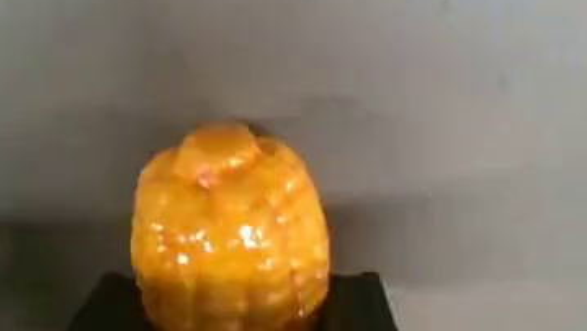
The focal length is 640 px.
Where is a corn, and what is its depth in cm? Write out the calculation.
Position in the image: (229, 222)
Opposite edges: (147, 309), (319, 304)
Size in pixels = √((319 − 147)² + (309 − 304)²) = 172 px
True size ≈ 3.7 cm
Depth = focal length × true size ÷ size in pixels = 640 × 3.7 ÷ 172 = 13.8 cm
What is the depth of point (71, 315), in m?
0.189
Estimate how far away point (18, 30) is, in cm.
16.1
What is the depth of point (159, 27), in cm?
16.1
